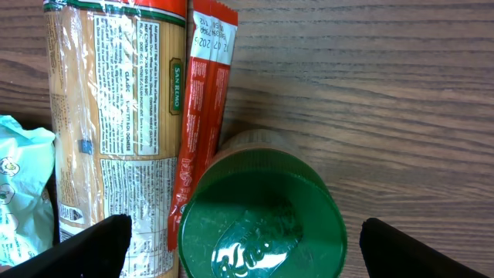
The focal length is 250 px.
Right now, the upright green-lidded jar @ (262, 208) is 0.4 inches from the gripper tips.
